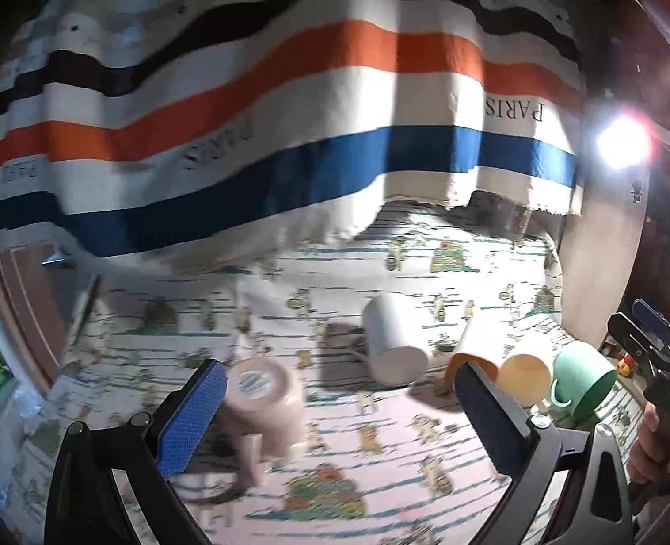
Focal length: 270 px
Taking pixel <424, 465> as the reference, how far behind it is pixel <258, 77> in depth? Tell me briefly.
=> It's 3.5 centimeters farther away.
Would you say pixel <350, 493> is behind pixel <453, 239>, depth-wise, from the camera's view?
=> No
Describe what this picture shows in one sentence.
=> A gripper with two black fingers is held over several mugs on a printed cloth, with a striped cloth hanging behind them.
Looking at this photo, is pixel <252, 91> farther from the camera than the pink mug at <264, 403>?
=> Yes
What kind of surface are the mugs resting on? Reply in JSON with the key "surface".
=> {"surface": "a light cloth printed with small figures and lines"}
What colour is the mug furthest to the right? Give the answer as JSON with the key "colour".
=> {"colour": "green"}
